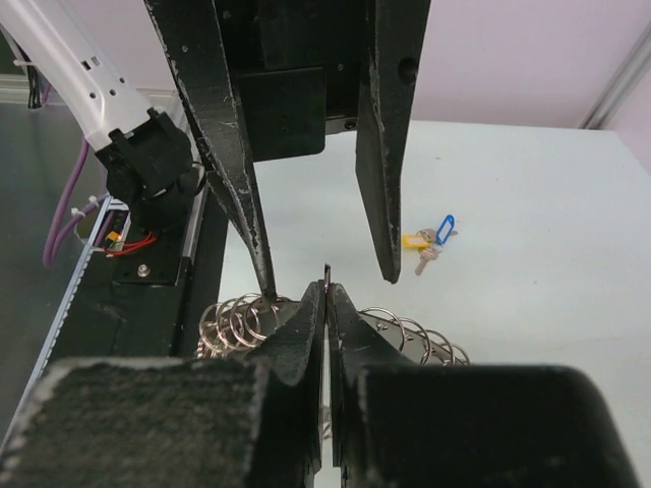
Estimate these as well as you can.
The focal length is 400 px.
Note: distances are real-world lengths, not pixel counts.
Euclidean distance the point at x=601, y=381 to the point at x=286, y=138 = 46.2 cm
the point at x=601, y=381 camera distance = 43.8 cm
the point at x=179, y=223 distance from viewpoint = 51.3 cm
the point at x=350, y=120 distance from the point at x=422, y=234 = 40.2 cm
distance from the point at x=199, y=32 to the point at x=179, y=223 = 42.2 cm
